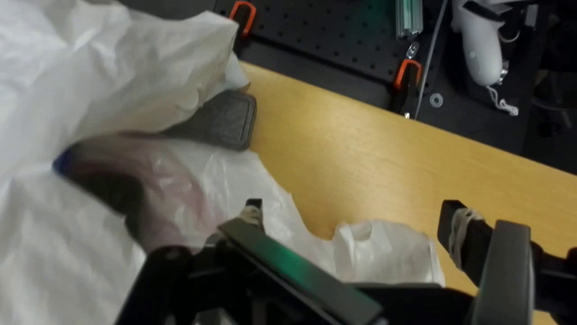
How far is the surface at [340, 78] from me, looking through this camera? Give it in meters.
Approximately 0.439 m

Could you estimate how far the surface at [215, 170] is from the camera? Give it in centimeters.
Approximately 31.9 cm

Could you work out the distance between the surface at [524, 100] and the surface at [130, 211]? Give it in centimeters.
Approximately 52.0 cm

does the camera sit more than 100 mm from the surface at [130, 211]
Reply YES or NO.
YES

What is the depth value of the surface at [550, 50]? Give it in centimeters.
Approximately 83.0 cm

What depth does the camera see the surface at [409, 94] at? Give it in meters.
Approximately 0.403 m

